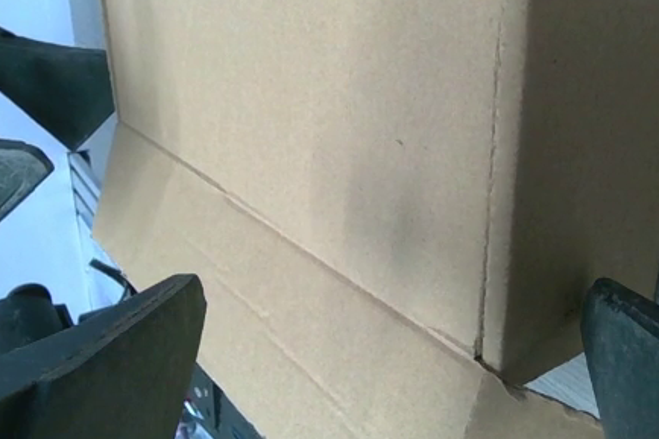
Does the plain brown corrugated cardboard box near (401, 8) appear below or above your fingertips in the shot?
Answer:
In the shot, the plain brown corrugated cardboard box near (401, 8) is above the fingertips.
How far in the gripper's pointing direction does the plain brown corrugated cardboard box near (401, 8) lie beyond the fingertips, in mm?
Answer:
The plain brown corrugated cardboard box near (401, 8) is 38mm ahead.
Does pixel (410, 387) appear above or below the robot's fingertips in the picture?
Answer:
In the picture, pixel (410, 387) is below the robot's fingertips.
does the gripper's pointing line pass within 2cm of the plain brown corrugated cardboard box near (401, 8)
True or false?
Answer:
False
